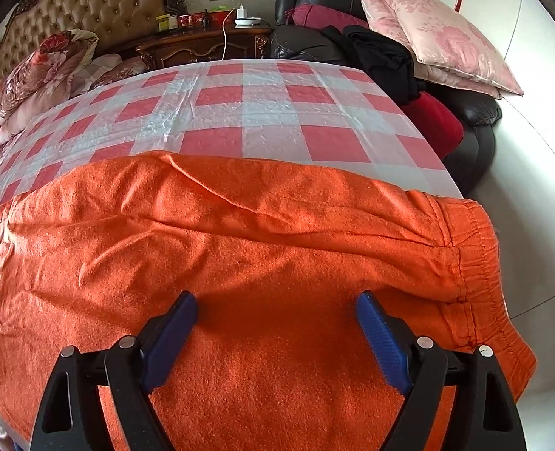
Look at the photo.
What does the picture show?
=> An orange piece of fabric lies spread on a checked tablecloth, with two dark gripper arms reaching in and furniture and pillows behind.
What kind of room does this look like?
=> A bedroom or living space
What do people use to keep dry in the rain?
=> An umbrella or raincoat
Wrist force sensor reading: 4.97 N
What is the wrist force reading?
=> 4.97 N
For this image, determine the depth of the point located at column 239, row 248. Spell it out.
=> twelve centimetres
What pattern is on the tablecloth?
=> It has a red and white checked pattern.
